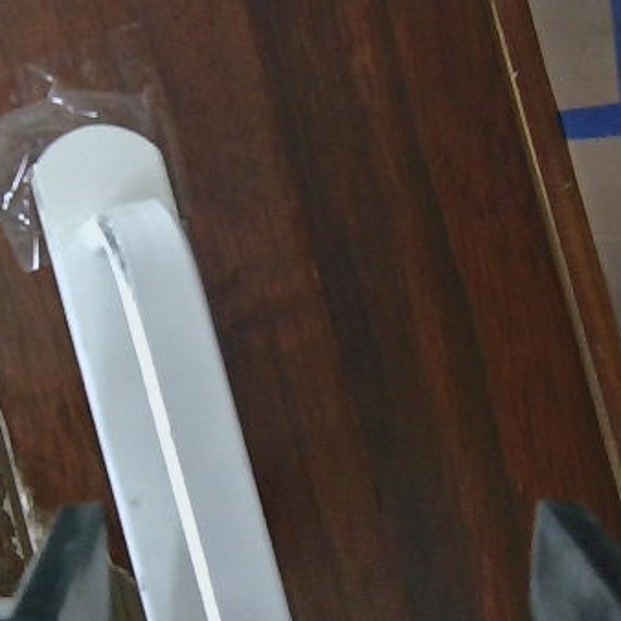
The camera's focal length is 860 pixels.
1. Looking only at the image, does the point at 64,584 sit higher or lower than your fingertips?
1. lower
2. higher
1
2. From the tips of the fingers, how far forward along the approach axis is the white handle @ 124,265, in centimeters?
1.1 centimeters
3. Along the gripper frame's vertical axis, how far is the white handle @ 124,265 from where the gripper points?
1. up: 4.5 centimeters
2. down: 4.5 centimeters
1
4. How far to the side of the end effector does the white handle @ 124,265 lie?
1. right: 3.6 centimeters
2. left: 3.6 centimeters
2
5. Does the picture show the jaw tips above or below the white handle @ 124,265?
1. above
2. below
2
